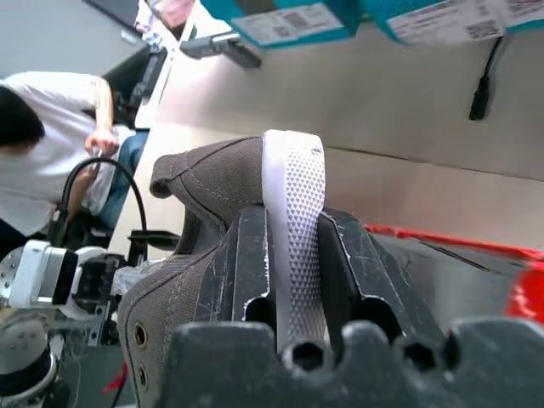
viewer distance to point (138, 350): 5.0 inches
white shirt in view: yes
